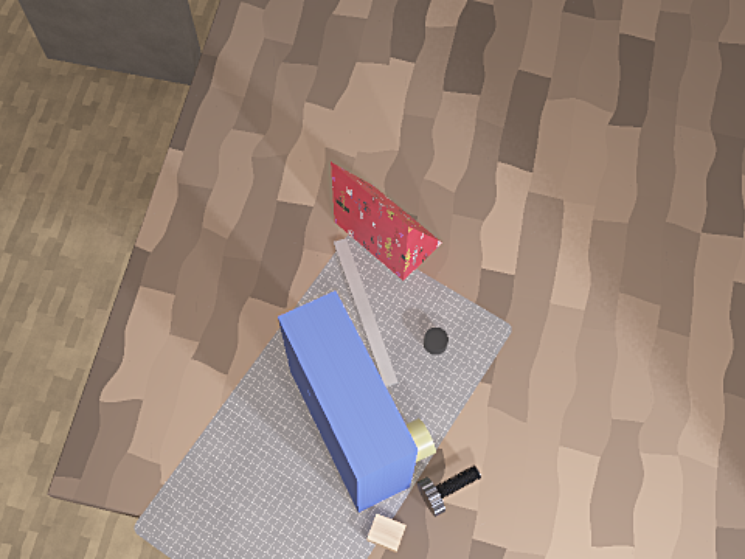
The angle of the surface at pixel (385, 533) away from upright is 90 degrees.
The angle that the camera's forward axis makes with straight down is 23 degrees.
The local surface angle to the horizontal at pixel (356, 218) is 90 degrees.
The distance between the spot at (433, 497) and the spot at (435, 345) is 20.8 cm.
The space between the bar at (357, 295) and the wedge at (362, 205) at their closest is 0.9 cm.
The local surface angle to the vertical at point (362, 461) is 90 degrees.
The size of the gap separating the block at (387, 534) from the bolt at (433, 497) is 3.7 cm.
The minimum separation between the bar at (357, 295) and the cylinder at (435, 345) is 5.0 cm.
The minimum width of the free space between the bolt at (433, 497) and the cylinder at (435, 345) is 15.9 cm.
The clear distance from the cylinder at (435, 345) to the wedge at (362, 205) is 8.5 cm.
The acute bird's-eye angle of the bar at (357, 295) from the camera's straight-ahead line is 20 degrees.
